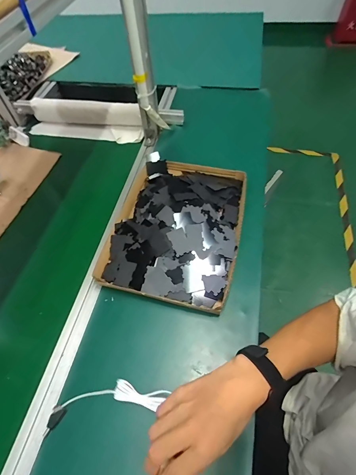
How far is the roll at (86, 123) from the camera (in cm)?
80.3
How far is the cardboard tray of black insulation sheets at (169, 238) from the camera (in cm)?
56.5
